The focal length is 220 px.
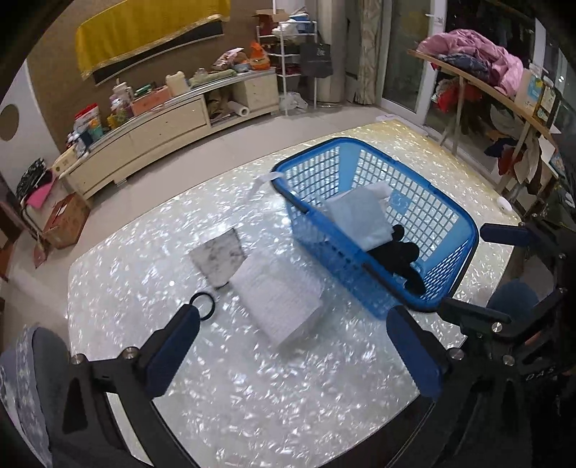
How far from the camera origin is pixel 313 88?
5.235ft

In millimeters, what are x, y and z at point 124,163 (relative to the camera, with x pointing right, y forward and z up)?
(-1176, 1146, 544)

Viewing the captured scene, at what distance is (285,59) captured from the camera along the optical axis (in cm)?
124.5

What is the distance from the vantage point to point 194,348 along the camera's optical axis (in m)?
0.279

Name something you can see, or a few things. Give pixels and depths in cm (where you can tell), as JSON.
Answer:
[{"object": "white textured cloth", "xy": [279, 295], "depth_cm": 29.1}, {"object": "black ring", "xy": [202, 306]}, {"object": "white strap", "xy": [275, 176], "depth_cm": 27.6}, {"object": "grey mottled square", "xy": [217, 257], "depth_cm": 35.6}, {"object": "table", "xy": [251, 396], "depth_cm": 24.1}]

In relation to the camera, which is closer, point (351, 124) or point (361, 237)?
point (361, 237)

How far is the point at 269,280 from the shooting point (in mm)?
301

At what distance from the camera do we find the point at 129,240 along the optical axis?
0.400 metres

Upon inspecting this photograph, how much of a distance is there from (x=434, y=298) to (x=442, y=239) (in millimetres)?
156

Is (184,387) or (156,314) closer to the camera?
(184,387)

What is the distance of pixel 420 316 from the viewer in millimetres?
291

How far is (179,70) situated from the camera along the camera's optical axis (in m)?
1.136

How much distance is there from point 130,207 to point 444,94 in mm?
1774

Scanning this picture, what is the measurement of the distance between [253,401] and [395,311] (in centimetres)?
25.1

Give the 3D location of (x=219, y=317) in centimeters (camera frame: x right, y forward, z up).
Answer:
(-10.9, 30.9, -11.6)

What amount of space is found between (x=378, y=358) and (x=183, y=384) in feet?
0.942

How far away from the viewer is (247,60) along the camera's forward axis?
48.61 inches

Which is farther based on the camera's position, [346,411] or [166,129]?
[166,129]
